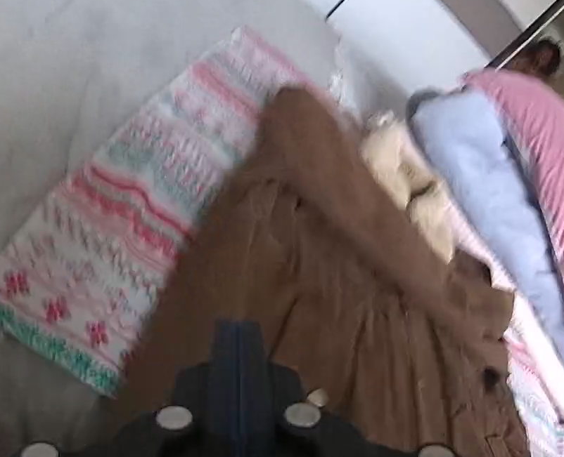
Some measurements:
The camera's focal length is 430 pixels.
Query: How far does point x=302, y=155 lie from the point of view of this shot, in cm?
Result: about 48.7 centimetres
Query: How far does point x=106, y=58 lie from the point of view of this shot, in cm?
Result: about 38.5 centimetres
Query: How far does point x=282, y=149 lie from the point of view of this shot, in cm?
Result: about 47.7 centimetres
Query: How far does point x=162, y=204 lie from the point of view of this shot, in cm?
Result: about 31.4 centimetres
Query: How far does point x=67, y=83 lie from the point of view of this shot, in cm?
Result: about 32.1 centimetres
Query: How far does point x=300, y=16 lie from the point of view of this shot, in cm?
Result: about 124.1 centimetres
